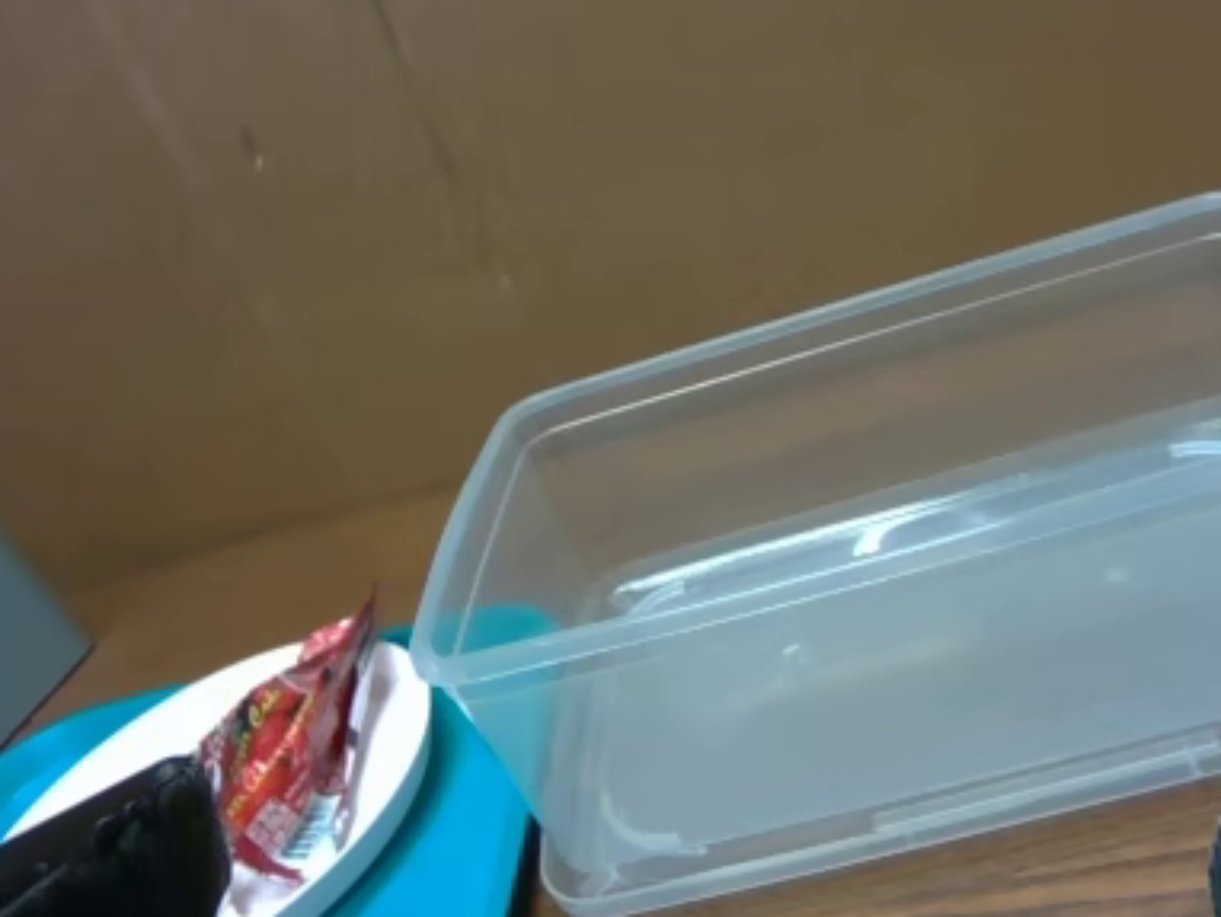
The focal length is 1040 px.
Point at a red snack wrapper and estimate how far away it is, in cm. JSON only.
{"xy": [279, 758], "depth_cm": 38.1}
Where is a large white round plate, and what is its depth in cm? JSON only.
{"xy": [158, 723], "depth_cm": 46.2}
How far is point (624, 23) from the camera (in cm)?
53.6
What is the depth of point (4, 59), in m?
0.549
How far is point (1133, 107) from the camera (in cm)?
55.0
